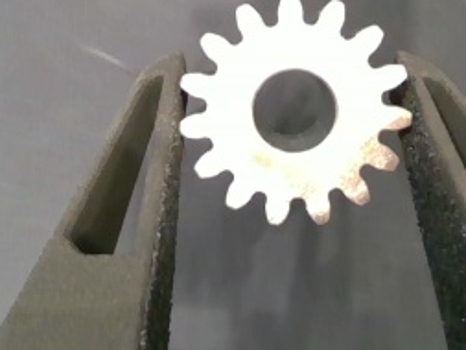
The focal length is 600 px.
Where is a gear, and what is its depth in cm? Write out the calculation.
Location: (291, 45)
Endpoints: (207, 108), (404, 108)
Apparent size = 404 - 207 = 197 px
Physical size ≈ 3.5 cm
Distance = focal length · physical size / apparent size = 600 · 3.5 / 197 = 10.7 cm
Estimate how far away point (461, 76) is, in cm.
16.7
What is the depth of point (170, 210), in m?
0.088
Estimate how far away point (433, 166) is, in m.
0.096
